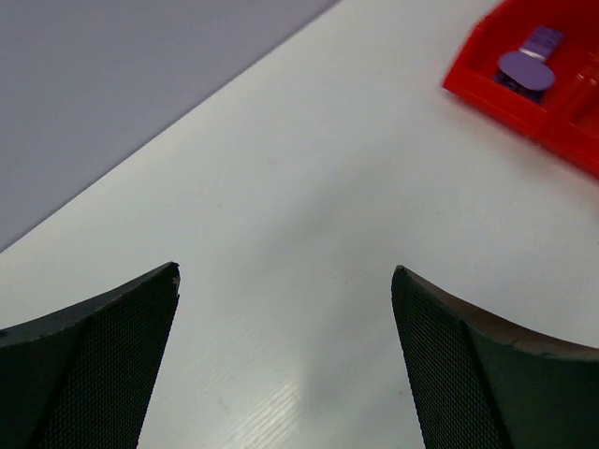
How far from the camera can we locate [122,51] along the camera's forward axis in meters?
0.39

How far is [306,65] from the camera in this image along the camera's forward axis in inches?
19.48

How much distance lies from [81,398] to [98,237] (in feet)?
1.29

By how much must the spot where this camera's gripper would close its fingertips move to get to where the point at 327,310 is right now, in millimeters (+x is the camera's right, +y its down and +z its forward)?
(34, 63, 207)

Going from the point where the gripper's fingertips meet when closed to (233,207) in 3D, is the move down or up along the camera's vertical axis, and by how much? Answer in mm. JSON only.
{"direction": "up", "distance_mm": 40}

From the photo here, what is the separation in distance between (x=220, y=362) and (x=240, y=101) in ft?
1.07

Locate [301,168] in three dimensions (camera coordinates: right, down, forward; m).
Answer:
(0.004, -0.068, 0.427)

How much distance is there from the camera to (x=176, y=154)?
0.46m

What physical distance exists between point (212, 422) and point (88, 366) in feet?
0.94

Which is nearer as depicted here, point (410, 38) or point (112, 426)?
point (112, 426)

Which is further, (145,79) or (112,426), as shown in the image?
(145,79)

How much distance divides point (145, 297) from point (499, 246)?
34.4 cm

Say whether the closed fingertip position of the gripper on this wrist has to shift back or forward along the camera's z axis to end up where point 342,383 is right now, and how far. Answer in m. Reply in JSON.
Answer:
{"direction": "forward", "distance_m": 0.179}

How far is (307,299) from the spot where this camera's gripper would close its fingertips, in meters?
0.22

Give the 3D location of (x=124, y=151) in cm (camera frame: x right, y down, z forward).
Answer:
(-22.2, -9.7, 46.6)

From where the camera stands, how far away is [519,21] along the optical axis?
43.2 cm

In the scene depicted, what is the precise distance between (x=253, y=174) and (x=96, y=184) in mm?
204

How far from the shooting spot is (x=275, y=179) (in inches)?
16.78

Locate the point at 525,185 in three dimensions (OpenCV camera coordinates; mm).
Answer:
(238, -43, 379)

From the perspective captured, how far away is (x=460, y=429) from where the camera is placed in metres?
0.09

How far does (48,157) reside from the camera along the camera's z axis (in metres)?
0.41

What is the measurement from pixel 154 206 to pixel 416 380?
1.272 ft

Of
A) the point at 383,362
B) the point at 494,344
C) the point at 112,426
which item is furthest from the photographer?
the point at 383,362

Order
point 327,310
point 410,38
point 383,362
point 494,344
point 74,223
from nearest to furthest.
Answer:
point 494,344 → point 383,362 → point 327,310 → point 74,223 → point 410,38

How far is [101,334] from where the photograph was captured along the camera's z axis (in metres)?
0.09

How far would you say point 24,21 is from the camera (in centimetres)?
31.4

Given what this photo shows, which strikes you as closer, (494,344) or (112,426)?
(494,344)
